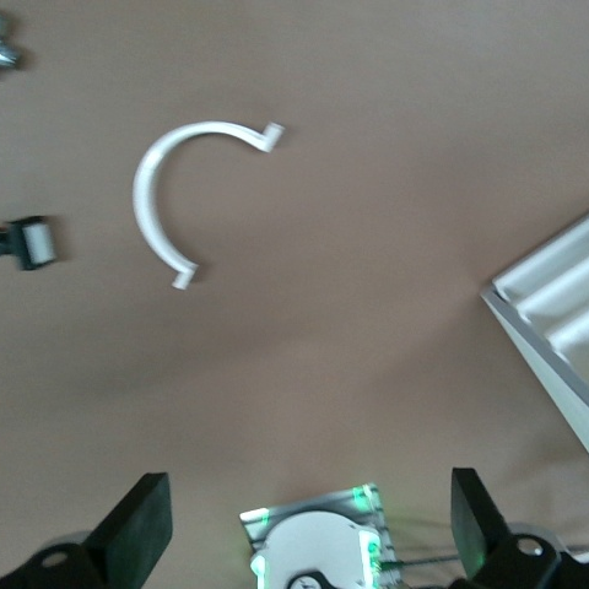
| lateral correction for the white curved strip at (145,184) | Left |
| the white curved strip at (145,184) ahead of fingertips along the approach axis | 0.320 m |
